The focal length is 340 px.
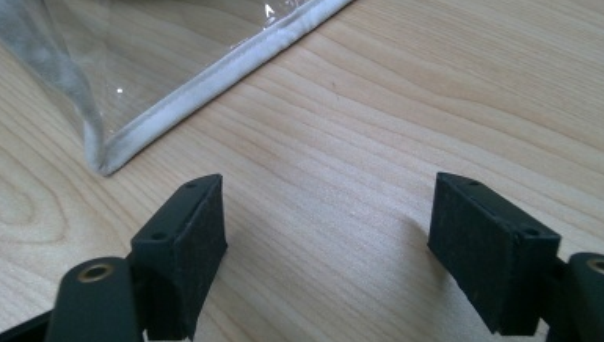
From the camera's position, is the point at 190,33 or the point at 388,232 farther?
the point at 190,33

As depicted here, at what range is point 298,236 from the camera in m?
0.108

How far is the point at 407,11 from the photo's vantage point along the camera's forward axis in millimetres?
169

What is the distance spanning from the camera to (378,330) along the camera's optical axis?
0.311 feet

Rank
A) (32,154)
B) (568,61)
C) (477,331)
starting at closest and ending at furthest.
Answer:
(477,331) < (32,154) < (568,61)

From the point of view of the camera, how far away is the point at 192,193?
7.7 centimetres

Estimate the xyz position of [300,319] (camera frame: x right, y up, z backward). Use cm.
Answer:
(0.0, -4.2, -9.6)

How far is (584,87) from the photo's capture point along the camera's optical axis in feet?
0.478

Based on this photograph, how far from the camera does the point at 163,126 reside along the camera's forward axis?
0.128 m

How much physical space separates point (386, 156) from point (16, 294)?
0.123 metres

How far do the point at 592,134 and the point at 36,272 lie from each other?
7.85 inches

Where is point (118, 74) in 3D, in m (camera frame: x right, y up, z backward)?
(-0.076, 0.040, -0.141)

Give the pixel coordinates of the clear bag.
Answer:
(206, 87)

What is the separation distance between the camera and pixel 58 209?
0.359 feet

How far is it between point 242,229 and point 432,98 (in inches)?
3.66

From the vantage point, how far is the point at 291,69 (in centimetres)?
14.6

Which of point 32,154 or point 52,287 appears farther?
point 32,154
